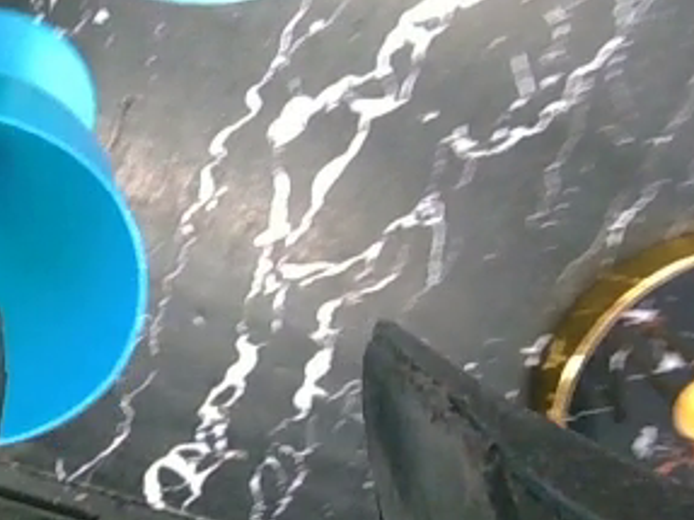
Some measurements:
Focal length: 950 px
Input: Estimate the distance from the camera to the point at 632,504.
[A] 25 centimetres
[B] 14 centimetres
[C] 43 centimetres
[D] 8 centimetres
Output: [D]
Input: How far from the camera would you say the point at 596,250 is?
[A] 4 centimetres
[B] 44 centimetres
[C] 9 centimetres
[D] 20 centimetres
Output: [B]
Input: please estimate depth for the point at 337,301
[A] 41 centimetres
[B] 59 centimetres
Output: [A]
Input: How far into the scene is the point at 376,97, counting from the camera?
[A] 38 centimetres
[B] 10 centimetres
[C] 25 centimetres
[D] 16 centimetres
Output: [A]
Input: For my depth test, please say which of the point at 13,477 and the point at 136,22 is the farther object.
[A] the point at 13,477
[B] the point at 136,22
Output: [A]
Input: need distance the point at 376,97 to the point at 136,22
[A] 6 centimetres
[B] 10 centimetres
[C] 4 centimetres
[D] 17 centimetres
Output: [B]
